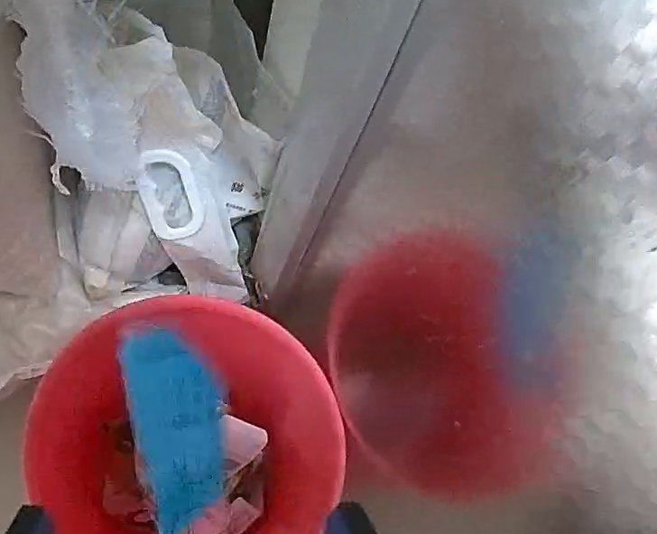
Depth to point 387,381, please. I'd say 285 millimeters.
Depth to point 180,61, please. I'd say 297 millimeters.
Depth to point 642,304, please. I'd say 126 millimeters.
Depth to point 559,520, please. I'd say 171 millimeters.
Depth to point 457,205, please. I'd say 193 millimeters.
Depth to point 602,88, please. I'd say 119 millimeters.
